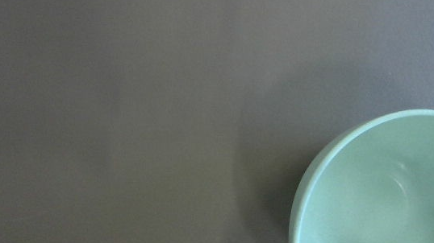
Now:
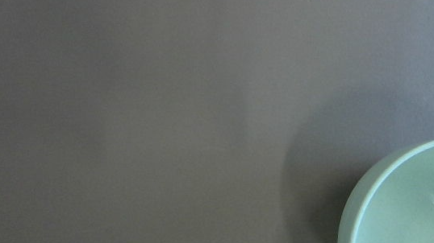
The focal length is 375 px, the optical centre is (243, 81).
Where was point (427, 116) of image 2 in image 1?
[393, 91]
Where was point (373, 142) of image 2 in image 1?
[335, 119]
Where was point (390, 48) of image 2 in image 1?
[353, 19]
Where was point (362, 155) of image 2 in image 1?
[323, 134]
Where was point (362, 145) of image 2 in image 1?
[323, 123]
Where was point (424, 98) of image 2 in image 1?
[390, 72]
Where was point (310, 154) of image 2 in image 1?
[266, 132]
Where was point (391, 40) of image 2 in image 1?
[354, 10]
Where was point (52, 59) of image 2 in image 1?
out of view
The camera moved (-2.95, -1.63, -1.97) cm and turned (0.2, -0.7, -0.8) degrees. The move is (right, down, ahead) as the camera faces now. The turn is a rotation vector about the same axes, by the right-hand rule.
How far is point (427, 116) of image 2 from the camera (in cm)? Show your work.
Match in image 1: (393, 91)
Lens distortion: small
Corrected for the turn = (393, 91) rotated by (-0.2, 0.7, 0.8) degrees = (398, 94)
Parallax in x = 398 - 427 = -29 px
Pixels from centre = 398 - 243 = 155 px
Depth = (focal length · move right - pixels from centre · move ahead) / parallax = (375 · (-2.95) - 155 · (-1.97)) / (-29) = (-1106.25 - (-305.35)) / (-29) = -800.9 / (-29) = 27.6 cm
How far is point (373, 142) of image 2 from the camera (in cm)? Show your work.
Match in image 1: (335, 119)
Lens distortion: small
Corrected for the turn = (335, 119) rotated by (-0.2, 0.7, 0.8) degrees = (339, 122)
Parallax in x = 339 - 373 = -34 px
Pixels from centre = 339 - 243 = 96 px
Depth = (focal length · move right - pixels from centre · move ahead) / parallax = (375 · (-2.95) - 96 · (-1.97)) / (-34) = (-1106.25 - (-189.12)) / (-34) = -917.13 / (-34) = 27.0 cm
